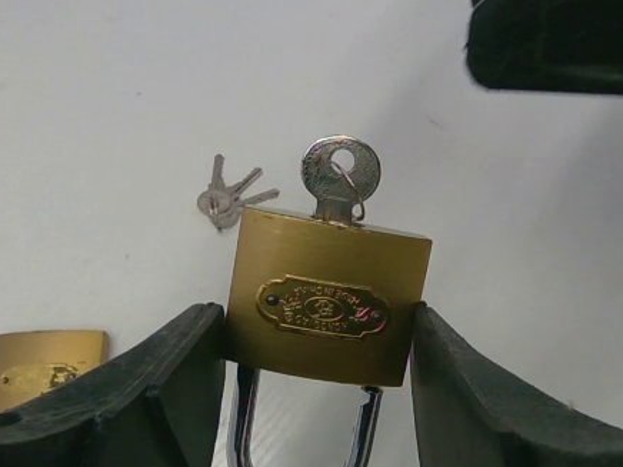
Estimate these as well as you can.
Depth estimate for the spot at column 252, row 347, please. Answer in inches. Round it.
5
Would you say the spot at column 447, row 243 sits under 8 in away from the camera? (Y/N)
N
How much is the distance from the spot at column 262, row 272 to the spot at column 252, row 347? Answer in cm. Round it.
2
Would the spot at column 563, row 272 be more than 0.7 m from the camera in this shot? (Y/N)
N
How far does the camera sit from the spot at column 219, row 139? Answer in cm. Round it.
36
